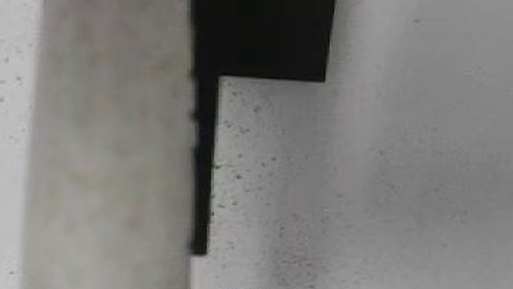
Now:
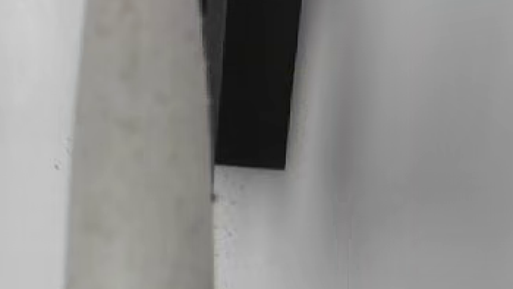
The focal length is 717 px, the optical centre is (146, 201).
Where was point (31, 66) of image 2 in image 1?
out of view
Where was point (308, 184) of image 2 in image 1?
[357, 102]
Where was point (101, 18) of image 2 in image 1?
moved
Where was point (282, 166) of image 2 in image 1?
[319, 78]
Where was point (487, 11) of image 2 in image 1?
out of view
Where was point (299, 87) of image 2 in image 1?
out of view
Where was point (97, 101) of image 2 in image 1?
moved
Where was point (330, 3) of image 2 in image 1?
out of view
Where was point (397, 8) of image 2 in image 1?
out of view
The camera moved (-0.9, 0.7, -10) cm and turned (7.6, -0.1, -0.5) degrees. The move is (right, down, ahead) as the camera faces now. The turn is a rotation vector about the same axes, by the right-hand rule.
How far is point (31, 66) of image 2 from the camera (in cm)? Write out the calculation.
Same point in image 1: out of view, so can't triangulate
Depth by eye ≈ 30.5 cm
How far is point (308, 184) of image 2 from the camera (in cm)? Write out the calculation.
Same point in image 1: (357, 102)
Lens distortion: small
Corrected for the turn = (357, 102) rotated by (-7.6, 0.1, 0.5) degrees = (357, 200)
Disparity in x = 357 − 308 = 49 px
Pixels from centre = 357 − 146 = 211 px
Depth = (focal length × move right − pixels from centre × move ahead) ÷ disparity = (717 × (-0.9) − 211 × (-10)) ÷ 49 = (-645.3 − (-2110)) ÷ 49 = 1464.7 ÷ 49 = 29.9 cm
